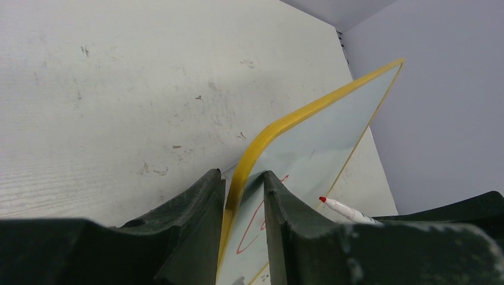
The white marker sideways from the fingers: how far in mm? A rough figure will do. Spell it out.
Answer: right eighty-two millimetres
What's the forward offset of the white marker from the fingertips along the tool axis in mm? A rough figure will do. Spell it out.
Answer: eight millimetres
